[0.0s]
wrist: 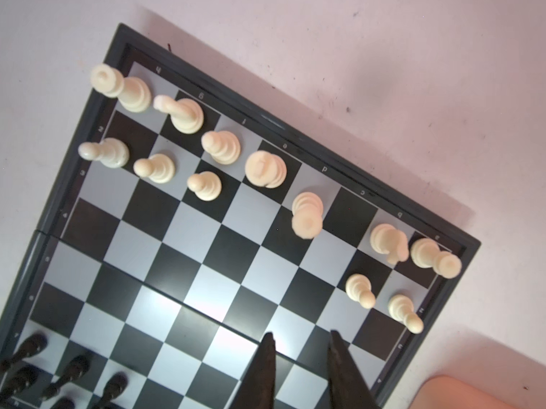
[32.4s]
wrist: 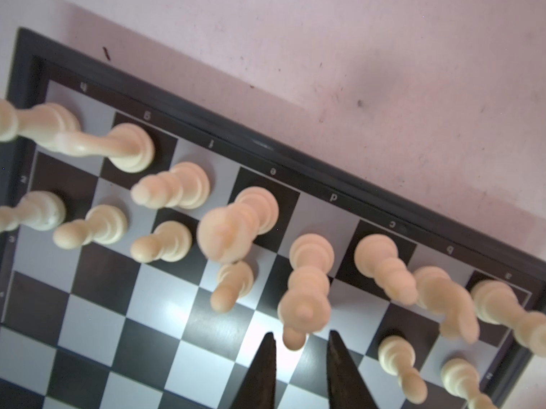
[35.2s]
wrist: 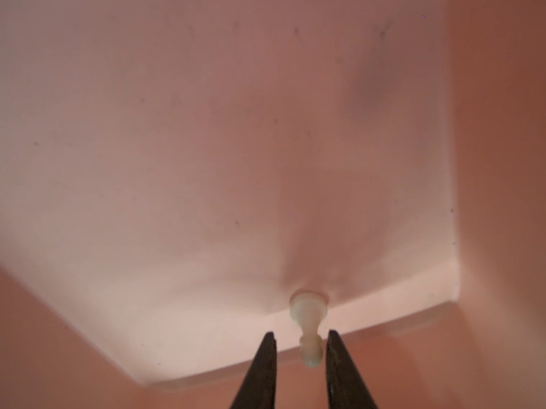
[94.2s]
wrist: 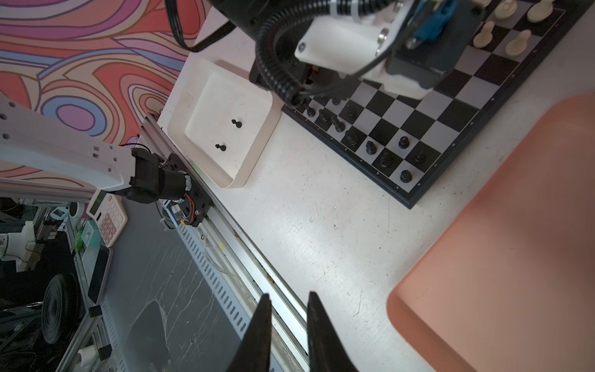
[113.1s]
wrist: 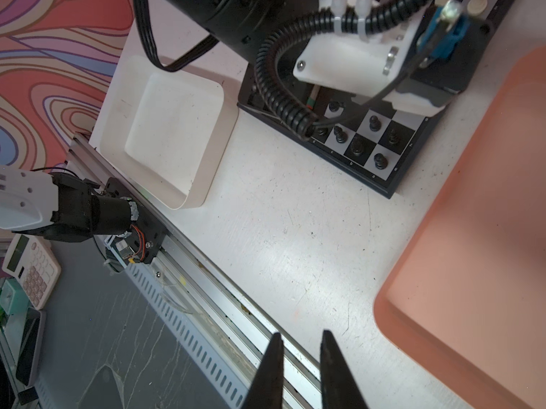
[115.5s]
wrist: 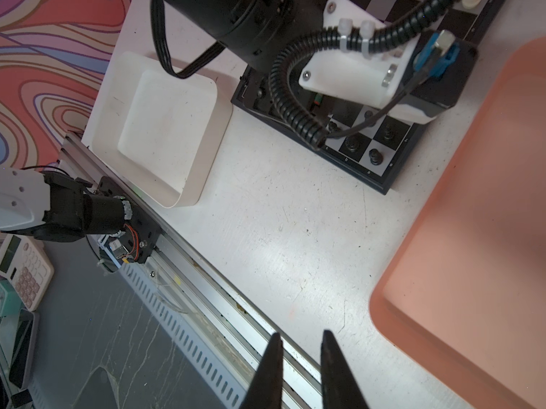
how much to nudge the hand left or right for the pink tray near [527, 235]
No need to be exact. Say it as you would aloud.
Right by two hundred four millimetres

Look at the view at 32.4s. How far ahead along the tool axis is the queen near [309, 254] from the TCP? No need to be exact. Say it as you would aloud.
Fifteen millimetres

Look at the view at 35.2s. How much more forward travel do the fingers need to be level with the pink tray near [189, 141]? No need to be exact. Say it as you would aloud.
Thirteen millimetres

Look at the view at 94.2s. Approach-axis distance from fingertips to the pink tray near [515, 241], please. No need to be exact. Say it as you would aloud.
One hundred four millimetres

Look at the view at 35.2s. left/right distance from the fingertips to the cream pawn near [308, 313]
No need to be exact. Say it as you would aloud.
Right by five millimetres

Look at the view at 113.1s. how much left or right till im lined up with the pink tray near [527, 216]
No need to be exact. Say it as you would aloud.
Right by two hundred eight millimetres

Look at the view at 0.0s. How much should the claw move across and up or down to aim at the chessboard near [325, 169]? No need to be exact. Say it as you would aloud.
Right by seventeen millimetres / up by forty millimetres

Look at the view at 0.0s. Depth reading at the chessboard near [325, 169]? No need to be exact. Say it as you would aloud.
One hundred forty-nine millimetres

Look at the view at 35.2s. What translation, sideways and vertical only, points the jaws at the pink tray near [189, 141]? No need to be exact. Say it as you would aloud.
Left by thirty-two millimetres / up by seventy-one millimetres

